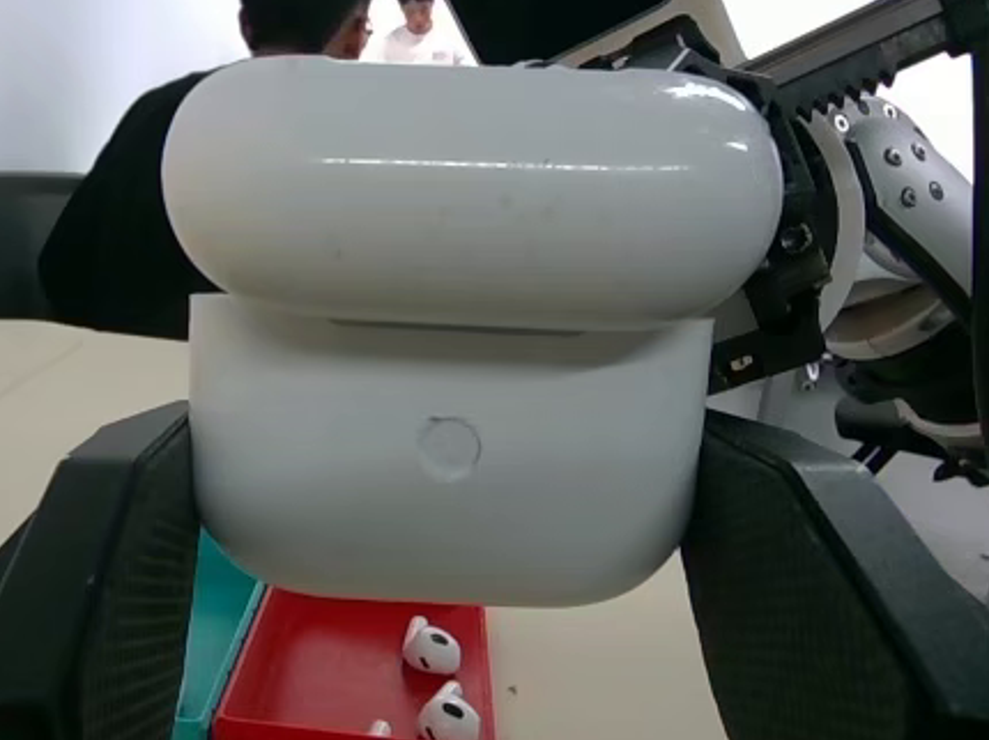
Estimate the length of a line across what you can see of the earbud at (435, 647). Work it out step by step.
Real size ≈ 1.9 cm
Endpoints: (406, 639), (462, 655)
Apparent size = √((462 - 406)² + (655 - 639)²) = 58 px
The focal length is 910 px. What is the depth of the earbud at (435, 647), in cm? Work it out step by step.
Depth = focal length · real size / apparent size = 910 · 1.9 / 58 = 29.8 cm
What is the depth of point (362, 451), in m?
0.084
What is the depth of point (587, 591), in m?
0.086
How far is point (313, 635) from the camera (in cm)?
31.4
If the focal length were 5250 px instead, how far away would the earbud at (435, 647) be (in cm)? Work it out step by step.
Depth = focal length · real size / apparent size = 5250 · 1.9 / 58 = 172.0 cm
